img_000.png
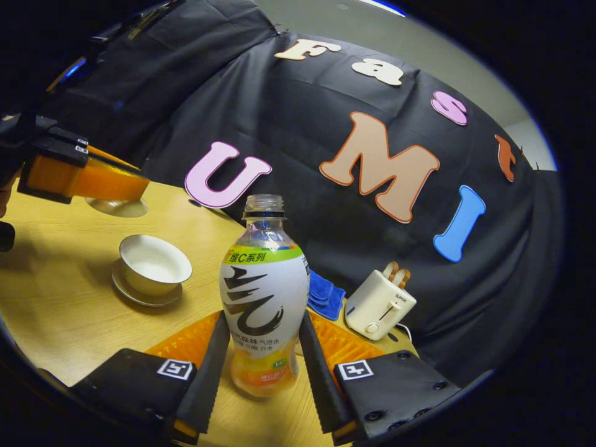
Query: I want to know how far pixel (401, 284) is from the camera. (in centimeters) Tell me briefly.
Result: Close to 47.6 cm.
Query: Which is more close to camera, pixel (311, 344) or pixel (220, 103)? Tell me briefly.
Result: That's pixel (311, 344).
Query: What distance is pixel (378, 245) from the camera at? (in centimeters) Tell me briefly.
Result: Roughly 63.5 cm from the viewpoint.
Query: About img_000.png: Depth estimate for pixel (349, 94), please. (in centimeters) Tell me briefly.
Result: 65.1 cm, roughly.
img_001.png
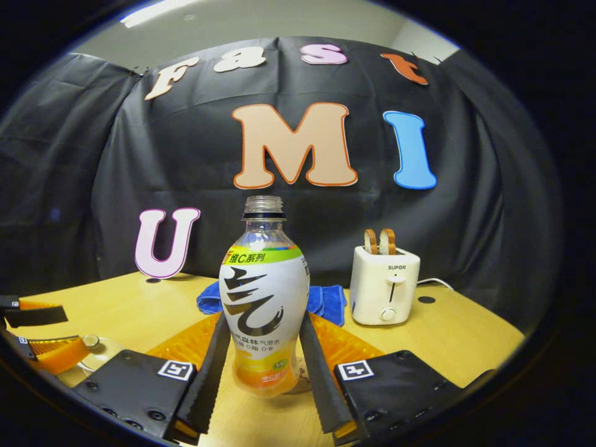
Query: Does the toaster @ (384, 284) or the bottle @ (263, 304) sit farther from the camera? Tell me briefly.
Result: The toaster is the farther one.
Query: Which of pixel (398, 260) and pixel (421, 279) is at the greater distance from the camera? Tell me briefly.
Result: Pixel (421, 279), it's more distant.
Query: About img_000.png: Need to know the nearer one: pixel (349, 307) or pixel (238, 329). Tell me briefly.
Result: The closer one is pixel (238, 329).
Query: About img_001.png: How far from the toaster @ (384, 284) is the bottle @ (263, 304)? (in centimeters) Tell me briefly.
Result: I'd say 31.3 cm.
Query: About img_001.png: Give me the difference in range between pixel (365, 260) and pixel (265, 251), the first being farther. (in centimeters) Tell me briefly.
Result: 26.6 cm more distance.
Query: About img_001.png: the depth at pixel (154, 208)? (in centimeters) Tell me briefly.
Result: The camera is 63.1 cm from pixel (154, 208).
